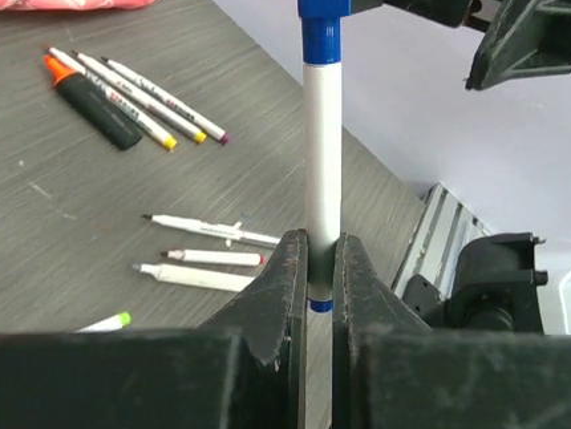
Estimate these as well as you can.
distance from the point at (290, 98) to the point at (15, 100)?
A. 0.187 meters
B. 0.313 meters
B
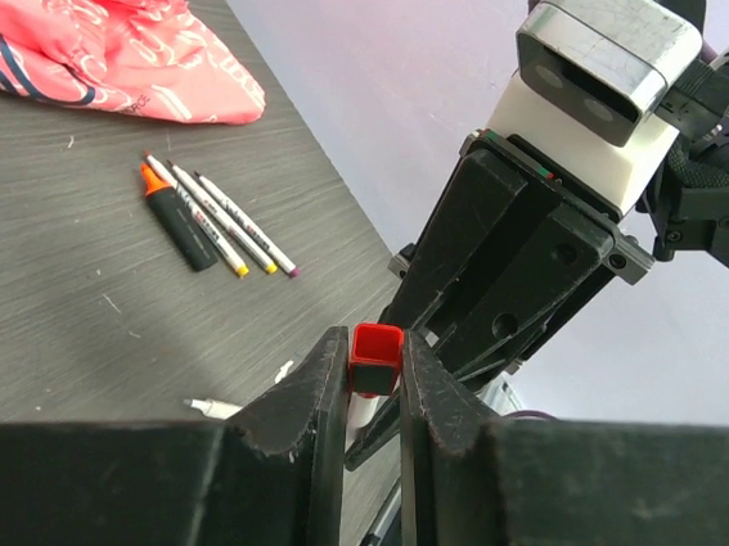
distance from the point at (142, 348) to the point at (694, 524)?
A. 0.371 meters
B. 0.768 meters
A
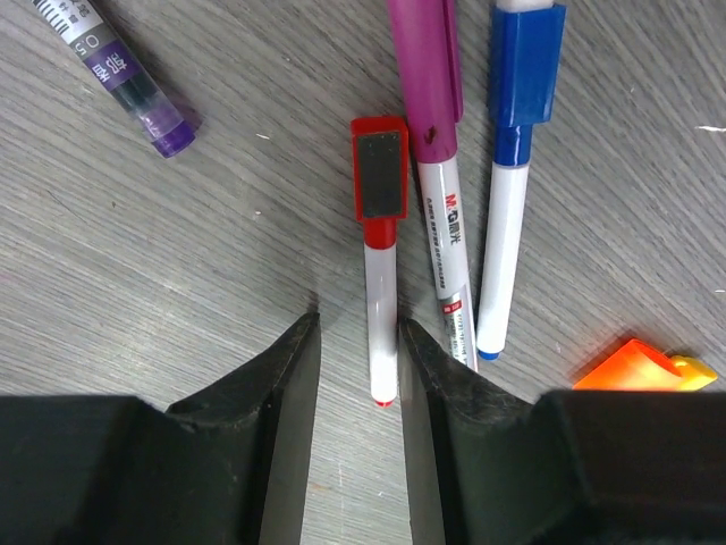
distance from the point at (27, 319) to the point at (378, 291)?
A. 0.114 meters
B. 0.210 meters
A
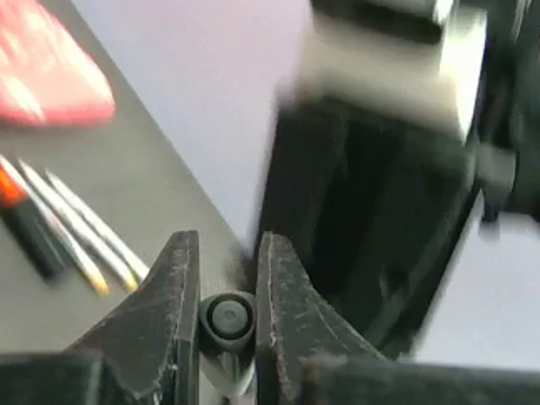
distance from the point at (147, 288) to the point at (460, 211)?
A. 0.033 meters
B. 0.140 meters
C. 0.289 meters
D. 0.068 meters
B
